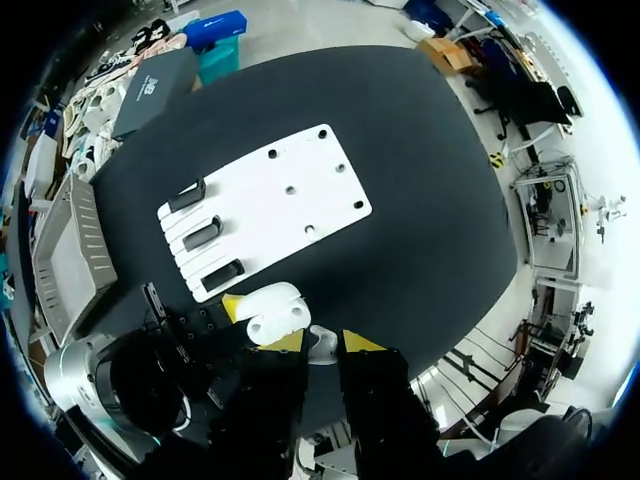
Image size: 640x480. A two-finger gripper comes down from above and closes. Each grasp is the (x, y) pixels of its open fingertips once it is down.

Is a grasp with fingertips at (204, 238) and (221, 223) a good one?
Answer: No

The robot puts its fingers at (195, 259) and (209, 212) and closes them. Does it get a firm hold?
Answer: Yes

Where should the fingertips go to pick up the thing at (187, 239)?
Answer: [[201, 220], [214, 247]]

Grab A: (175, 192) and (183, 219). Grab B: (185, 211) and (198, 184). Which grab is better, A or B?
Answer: A

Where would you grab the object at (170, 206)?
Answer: [[187, 185], [197, 210]]

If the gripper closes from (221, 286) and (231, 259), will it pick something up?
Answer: No

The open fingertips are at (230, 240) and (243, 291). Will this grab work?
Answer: Yes

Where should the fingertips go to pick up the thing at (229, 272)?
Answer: [[218, 259], [233, 286]]

